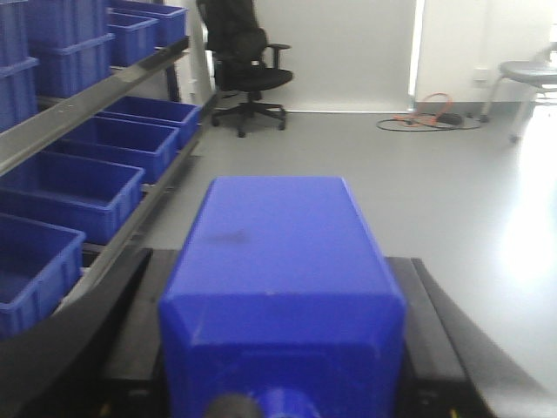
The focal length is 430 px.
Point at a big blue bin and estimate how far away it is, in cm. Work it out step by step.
Pixel: (283, 306)
Edges: (162, 297), (402, 297)
Size in pixels = 402 - 162 = 240 px
Actual size ≈ 4.1 cm
Distance from the camera = focal length * actual size / size in pixels = 430 * 4.1 / 240 = 7.3 cm
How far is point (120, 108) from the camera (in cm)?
252.1
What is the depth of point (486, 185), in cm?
225.4
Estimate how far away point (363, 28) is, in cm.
319.7
